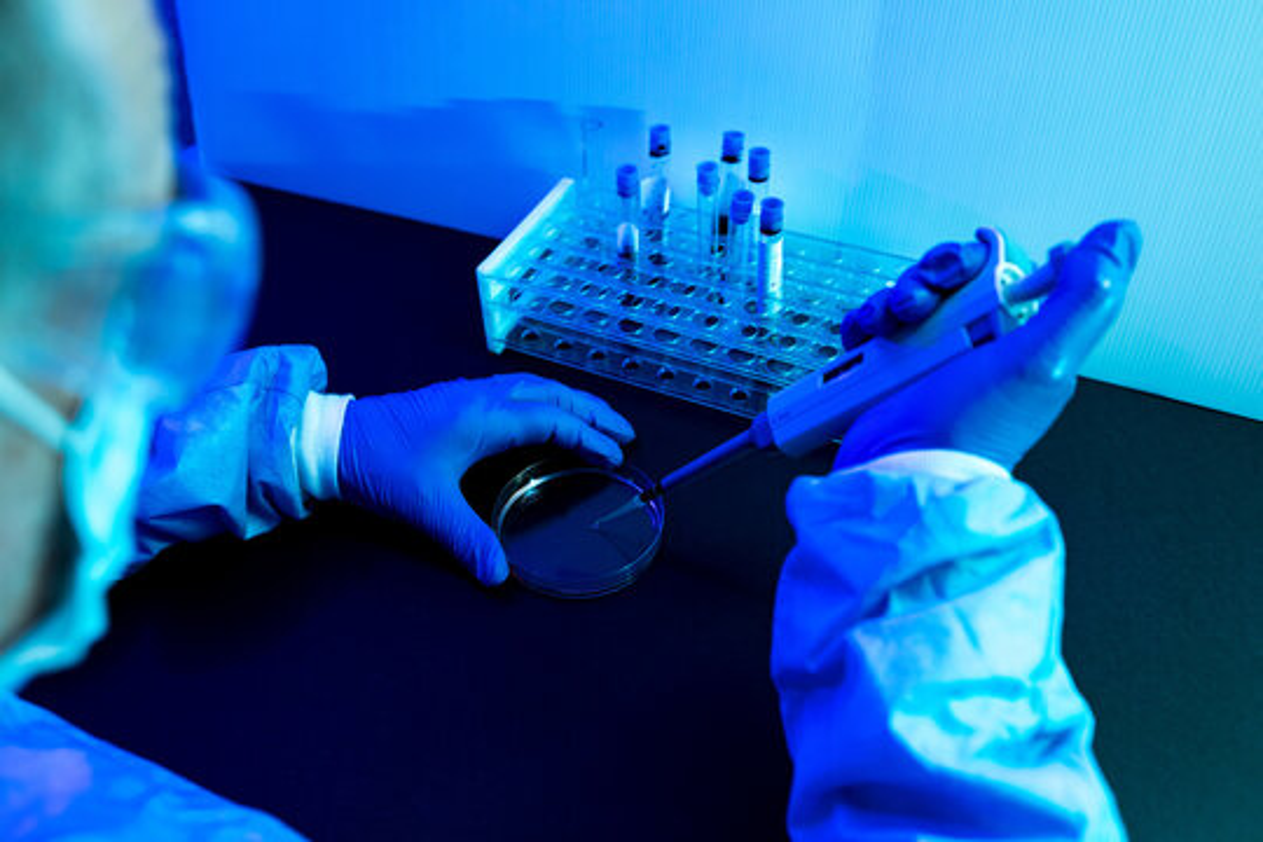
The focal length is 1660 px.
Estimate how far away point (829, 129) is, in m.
0.993
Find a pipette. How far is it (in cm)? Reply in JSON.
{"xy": [878, 368], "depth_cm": 83.5}
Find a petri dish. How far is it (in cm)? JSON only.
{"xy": [574, 529], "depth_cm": 93.4}
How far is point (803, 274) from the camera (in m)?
1.022
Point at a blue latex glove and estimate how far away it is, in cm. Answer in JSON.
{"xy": [1002, 368], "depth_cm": 77.8}
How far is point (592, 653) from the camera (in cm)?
86.8
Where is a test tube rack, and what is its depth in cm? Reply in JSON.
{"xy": [670, 305], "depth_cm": 100.5}
